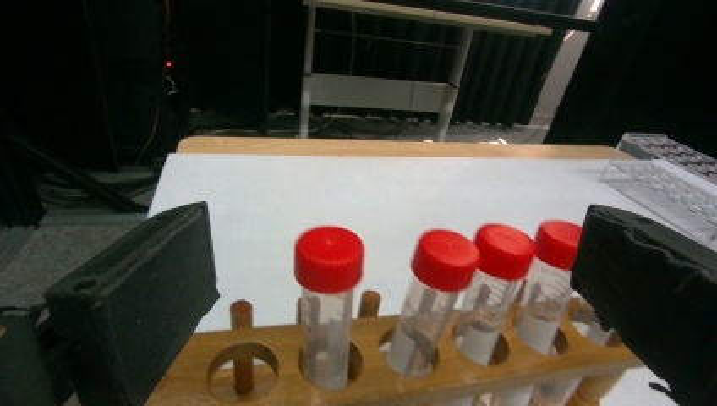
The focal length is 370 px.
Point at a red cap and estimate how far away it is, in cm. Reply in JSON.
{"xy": [447, 256], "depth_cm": 10.9}
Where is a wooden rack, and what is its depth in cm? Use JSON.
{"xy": [200, 383], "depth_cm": 11.6}
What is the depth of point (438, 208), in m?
0.40
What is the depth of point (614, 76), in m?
1.33
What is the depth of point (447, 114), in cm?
191.2
